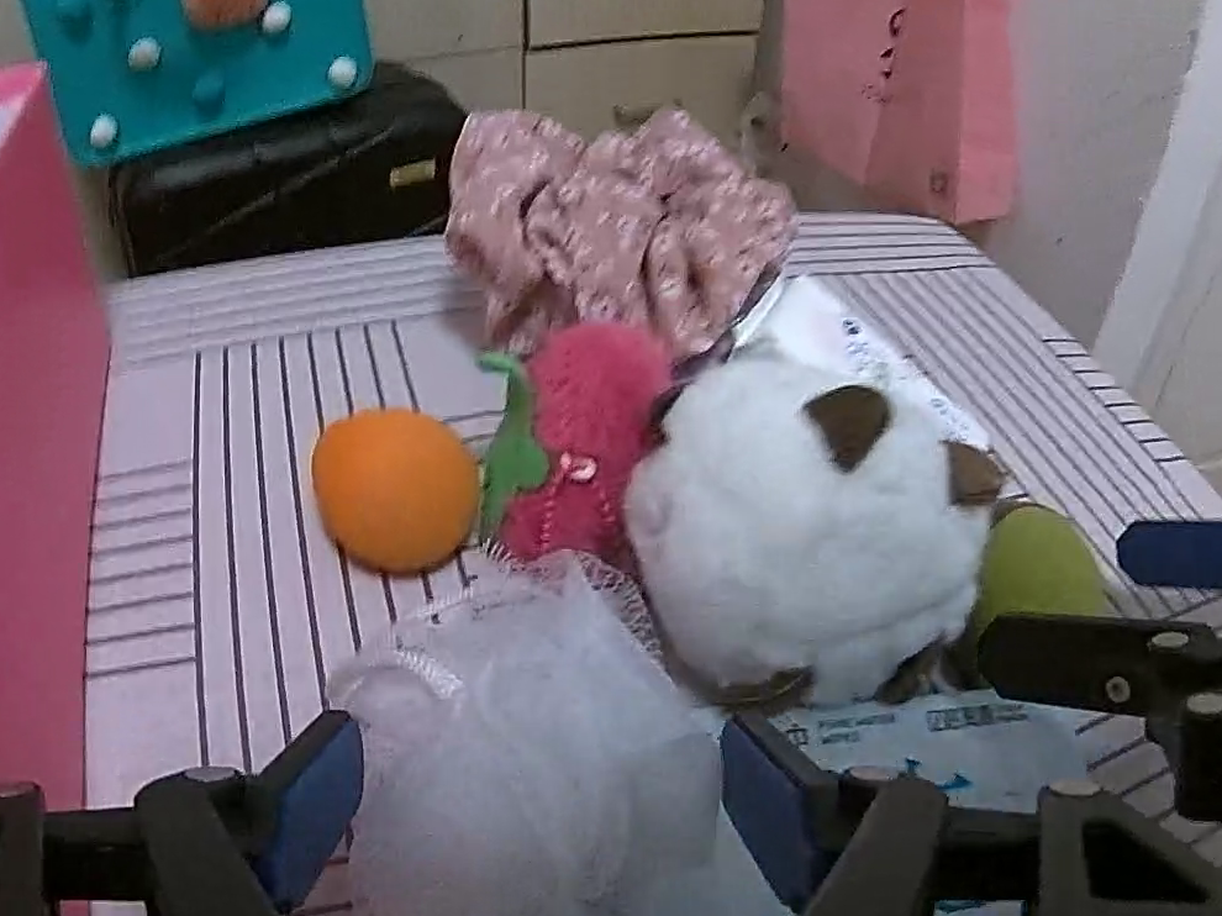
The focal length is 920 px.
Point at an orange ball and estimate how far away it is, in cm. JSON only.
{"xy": [395, 480], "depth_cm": 22.2}
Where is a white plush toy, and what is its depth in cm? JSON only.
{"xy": [806, 525], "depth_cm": 17.3}
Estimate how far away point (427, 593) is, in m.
0.235
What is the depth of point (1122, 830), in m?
0.076
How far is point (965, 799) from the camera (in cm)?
17.3
